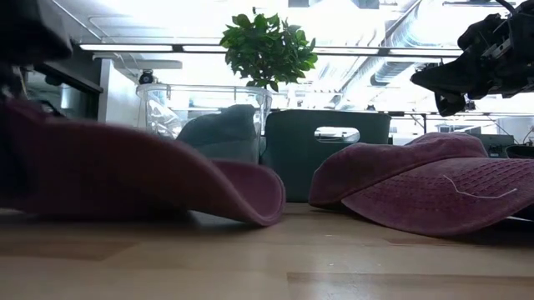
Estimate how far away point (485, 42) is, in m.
0.393
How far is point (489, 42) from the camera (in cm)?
38.7
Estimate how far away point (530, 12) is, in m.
0.389
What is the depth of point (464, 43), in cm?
43.0
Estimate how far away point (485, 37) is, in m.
0.389
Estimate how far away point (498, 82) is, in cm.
37.2
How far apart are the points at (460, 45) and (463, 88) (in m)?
0.102
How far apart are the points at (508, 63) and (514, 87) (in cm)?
9.1
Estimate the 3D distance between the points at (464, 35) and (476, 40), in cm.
2.5
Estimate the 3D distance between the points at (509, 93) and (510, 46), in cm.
11.9
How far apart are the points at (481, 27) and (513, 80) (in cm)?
8.8
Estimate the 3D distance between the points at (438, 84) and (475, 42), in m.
0.093
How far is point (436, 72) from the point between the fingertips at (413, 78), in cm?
3.0
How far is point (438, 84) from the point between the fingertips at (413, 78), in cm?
3.5
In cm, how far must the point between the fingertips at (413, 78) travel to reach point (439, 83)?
3.5
